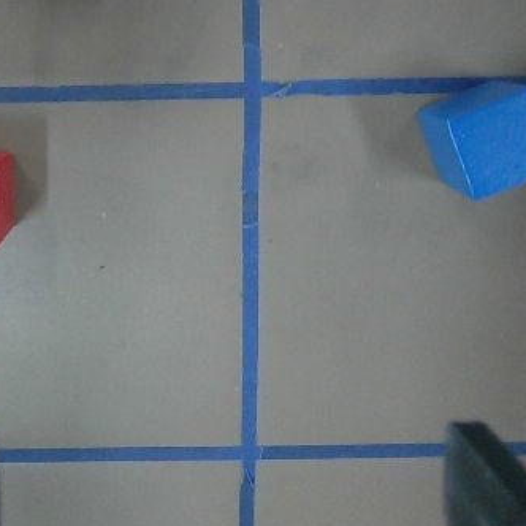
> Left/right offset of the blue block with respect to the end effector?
16.1 centimetres right
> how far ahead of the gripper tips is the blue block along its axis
23.7 centimetres
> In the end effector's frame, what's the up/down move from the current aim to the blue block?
6.0 centimetres up
